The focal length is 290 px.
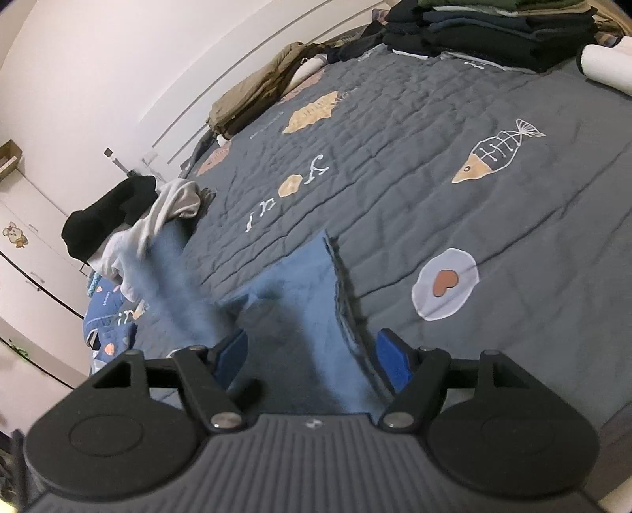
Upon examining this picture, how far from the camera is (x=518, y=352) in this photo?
0.542ft

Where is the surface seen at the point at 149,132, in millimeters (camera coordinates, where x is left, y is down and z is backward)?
(1099, -893, -1602)

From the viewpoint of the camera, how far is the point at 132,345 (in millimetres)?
607

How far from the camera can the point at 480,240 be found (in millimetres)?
236

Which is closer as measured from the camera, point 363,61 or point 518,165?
point 518,165

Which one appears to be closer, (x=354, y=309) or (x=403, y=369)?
(x=403, y=369)

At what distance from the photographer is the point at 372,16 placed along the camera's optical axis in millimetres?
1236

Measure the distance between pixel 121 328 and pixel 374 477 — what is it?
0.81 meters

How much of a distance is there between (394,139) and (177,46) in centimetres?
170.3

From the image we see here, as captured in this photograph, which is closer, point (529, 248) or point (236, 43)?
point (529, 248)

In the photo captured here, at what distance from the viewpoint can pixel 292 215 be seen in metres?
0.48

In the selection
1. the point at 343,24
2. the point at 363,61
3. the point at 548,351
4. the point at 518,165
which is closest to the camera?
the point at 548,351

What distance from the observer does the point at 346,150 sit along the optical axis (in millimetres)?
508

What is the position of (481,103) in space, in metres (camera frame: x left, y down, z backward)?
(-0.254, -0.245, -0.341)

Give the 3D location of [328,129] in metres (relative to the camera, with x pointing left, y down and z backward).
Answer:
(-0.035, -0.312, -0.621)

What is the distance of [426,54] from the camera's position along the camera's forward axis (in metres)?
0.57

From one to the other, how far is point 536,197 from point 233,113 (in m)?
1.41

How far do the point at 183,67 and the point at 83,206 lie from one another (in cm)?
147.2

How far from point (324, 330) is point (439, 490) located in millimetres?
221

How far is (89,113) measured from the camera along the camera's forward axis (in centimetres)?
142.9

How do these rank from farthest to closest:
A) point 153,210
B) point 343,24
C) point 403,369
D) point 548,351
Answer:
point 343,24 > point 153,210 > point 548,351 > point 403,369

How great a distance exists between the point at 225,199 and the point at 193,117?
1.21 metres

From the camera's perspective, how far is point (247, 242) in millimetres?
526
